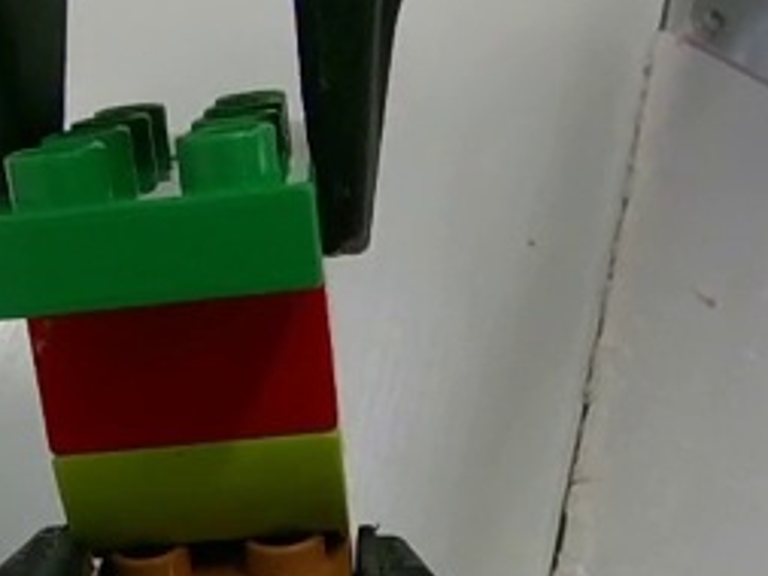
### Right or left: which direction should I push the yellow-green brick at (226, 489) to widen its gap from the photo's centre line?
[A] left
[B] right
A

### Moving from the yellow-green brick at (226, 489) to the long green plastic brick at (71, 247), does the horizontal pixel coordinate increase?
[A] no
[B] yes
A

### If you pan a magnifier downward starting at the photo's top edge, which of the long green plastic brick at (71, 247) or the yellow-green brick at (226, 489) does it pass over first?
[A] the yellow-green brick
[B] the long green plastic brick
B

